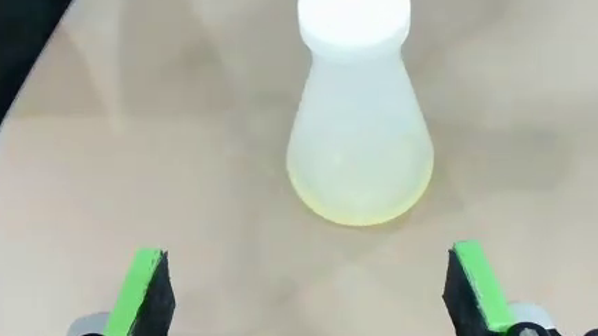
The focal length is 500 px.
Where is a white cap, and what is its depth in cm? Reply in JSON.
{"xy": [354, 7], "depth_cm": 21.9}
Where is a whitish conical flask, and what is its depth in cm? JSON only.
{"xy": [360, 145], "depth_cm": 26.9}
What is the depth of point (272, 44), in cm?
43.7
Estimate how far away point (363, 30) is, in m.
0.21
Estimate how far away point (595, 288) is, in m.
0.29
